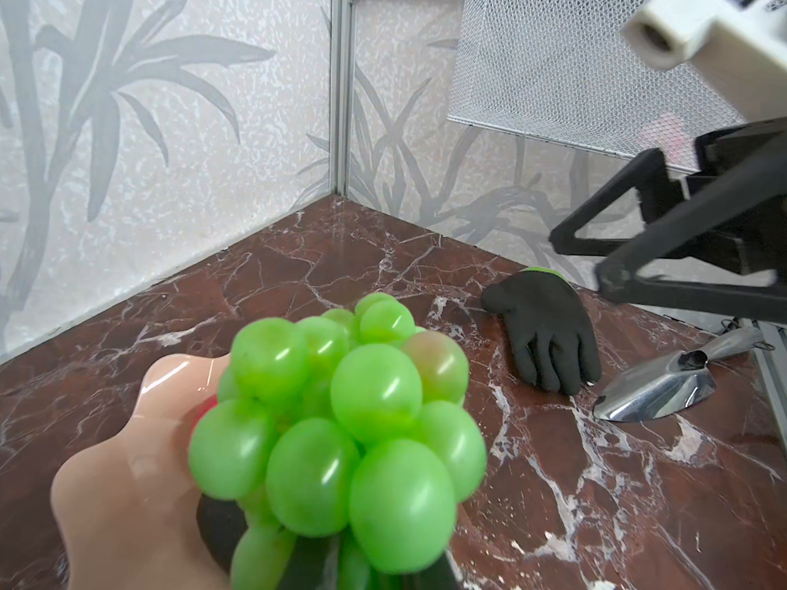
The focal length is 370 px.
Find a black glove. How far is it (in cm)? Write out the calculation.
Pixel: (536, 302)
Opposite edges: (516, 273), (578, 391)
Span in pixels = √((578 − 516)² + (391 − 273)²) = 133 px
Actual span ≈ 17.1 cm
Distance from the camera = focal length × actual span ÷ span in pixels = 370 × 17.1 ÷ 133 = 47.6 cm
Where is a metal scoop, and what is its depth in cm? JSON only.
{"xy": [668, 384], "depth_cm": 40.7}
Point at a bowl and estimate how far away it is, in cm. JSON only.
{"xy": [126, 494], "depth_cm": 25.9}
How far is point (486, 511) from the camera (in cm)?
30.6
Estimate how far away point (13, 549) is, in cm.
26.1
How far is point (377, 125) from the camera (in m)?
0.744
